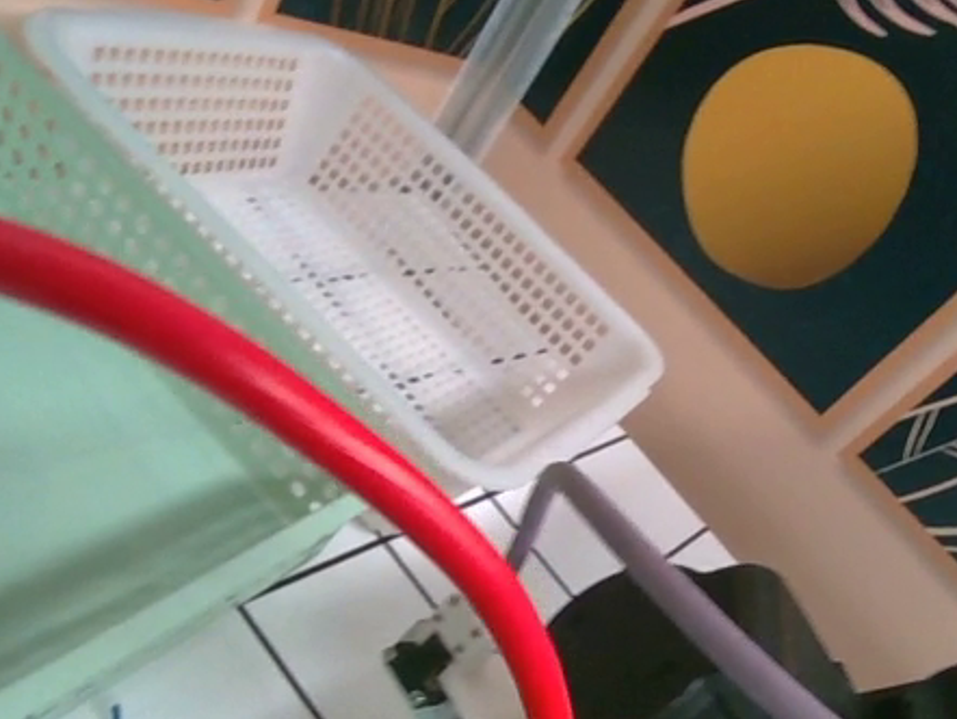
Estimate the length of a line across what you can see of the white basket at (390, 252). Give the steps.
Real size ≈ 35.4 cm
Edges: (146, 13), (579, 446)
Apparent size = √((579 − 146)² + (446 − 13)²) = 612 px
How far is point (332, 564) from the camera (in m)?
0.449
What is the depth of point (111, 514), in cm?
39.0
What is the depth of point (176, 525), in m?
0.406
